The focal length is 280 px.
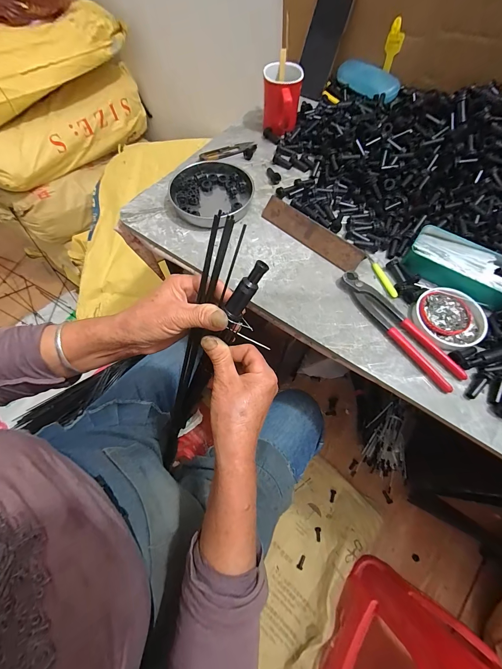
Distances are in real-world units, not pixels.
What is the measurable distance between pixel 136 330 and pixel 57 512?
0.163 meters

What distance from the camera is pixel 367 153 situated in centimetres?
50.6

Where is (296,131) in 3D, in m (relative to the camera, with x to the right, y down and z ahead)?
(0.092, -0.412, 0.559)

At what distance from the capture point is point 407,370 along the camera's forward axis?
1.172ft

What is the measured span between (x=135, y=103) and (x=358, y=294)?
48.02 inches

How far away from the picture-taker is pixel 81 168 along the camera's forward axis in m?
1.008

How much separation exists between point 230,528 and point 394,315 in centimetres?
32.5

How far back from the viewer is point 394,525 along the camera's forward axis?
0.931 m

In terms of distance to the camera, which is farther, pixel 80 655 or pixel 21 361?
pixel 21 361

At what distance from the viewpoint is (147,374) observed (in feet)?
1.865

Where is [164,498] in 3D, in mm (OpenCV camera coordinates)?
(-111, 210, 354)

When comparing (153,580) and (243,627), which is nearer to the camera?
(243,627)

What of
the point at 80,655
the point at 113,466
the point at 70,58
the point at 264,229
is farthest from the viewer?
the point at 70,58

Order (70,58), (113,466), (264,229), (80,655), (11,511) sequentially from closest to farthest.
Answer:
(80,655)
(11,511)
(113,466)
(264,229)
(70,58)

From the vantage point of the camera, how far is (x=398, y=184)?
474mm

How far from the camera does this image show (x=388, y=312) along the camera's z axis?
0.383 meters

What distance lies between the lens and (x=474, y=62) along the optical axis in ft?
1.697

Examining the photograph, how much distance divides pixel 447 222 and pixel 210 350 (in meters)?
0.429

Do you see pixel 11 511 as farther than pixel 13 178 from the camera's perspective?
No

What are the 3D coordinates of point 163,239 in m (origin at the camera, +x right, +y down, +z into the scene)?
(-0.144, -0.157, 0.452)

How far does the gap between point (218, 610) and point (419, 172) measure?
0.653 m

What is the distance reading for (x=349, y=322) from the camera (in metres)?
0.385

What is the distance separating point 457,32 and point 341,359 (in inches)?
25.91
